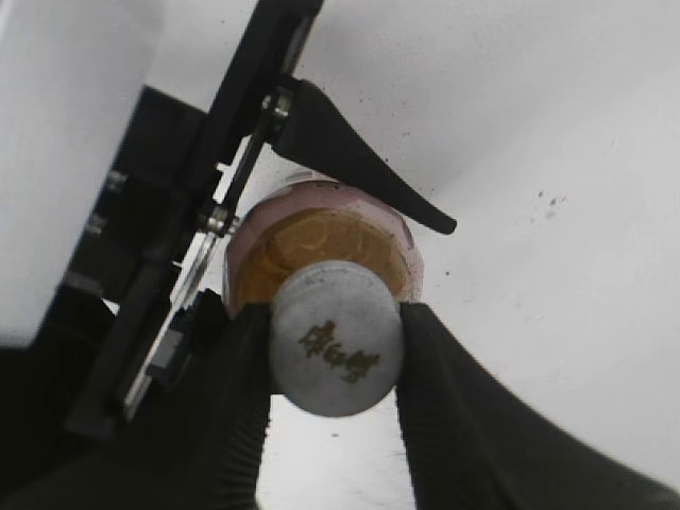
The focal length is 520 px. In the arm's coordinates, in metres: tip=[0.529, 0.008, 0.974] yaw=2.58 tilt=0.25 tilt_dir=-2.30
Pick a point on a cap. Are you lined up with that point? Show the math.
Cap: at (337, 352)
Spot straight below the gripper: (337, 344)
Gap right in the picture ≈ 0.000 m
Gap up in the picture ≈ 0.004 m
Picture right, in the arm's axes = (cos(yaw), sin(yaw)) = (cos(2.58), sin(2.58)) = (-0.846, 0.533)
Picture up, in the arm's axes = (-sin(yaw), cos(yaw)) = (-0.533, -0.846)
Move = gap right × picture right + gap up × picture up = 0.000 × (-0.846, 0.533) + 0.004 × (-0.533, -0.846) = (-0.002, -0.003) m
Goal = tip + move = (0.529, 0.008) + (-0.002, -0.003) = (0.527, 0.005) m
Distance to move = √((-0.002)² + (-0.003)²) = 0.004 m
Lined up (within 0.02 m)? 0.004 < 0.02, so yes
